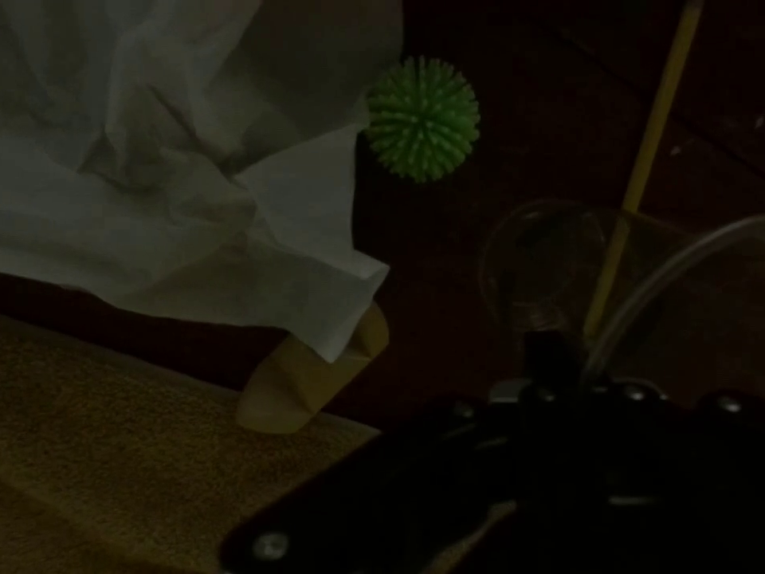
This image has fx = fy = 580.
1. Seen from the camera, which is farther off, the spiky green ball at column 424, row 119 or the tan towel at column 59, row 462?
The tan towel is the more distant one.
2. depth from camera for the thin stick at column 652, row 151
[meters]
0.239 m, roughly.
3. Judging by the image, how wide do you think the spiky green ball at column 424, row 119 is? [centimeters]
Around 3.8 cm, I'd say.
